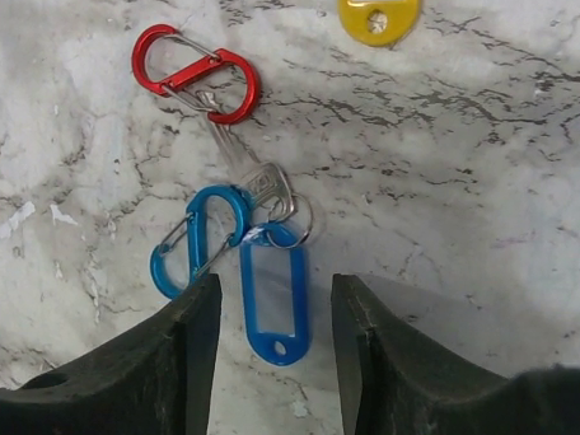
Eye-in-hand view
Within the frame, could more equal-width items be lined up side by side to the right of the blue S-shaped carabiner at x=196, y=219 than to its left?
yes
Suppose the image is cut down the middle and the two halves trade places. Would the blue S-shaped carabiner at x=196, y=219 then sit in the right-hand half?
yes
